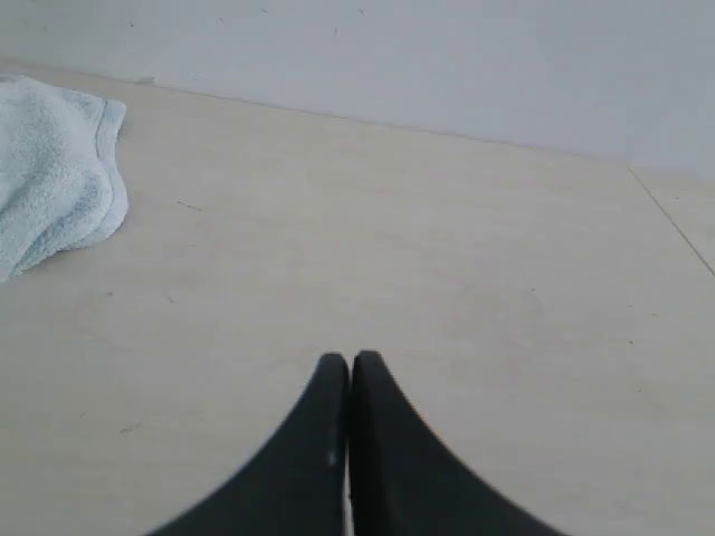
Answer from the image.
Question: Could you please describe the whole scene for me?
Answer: A pale, flat surface with a few small dark marks fills most of the view, with a plain light-coloured background behind it. A light blue-grey cloth lies at the left edge, and the dark fingers of a gripper point in from the bottom. The rest of the surface is mostly clear.

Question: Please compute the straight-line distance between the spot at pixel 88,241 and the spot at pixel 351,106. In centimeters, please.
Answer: 36.7

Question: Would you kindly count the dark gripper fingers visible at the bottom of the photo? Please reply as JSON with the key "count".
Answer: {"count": 2}

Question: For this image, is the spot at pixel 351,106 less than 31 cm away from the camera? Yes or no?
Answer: No.

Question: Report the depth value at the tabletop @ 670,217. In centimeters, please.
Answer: 59.7

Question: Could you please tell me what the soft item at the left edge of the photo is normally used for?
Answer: Drying or wiping things

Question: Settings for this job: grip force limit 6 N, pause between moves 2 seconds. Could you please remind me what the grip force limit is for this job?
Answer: 6 N

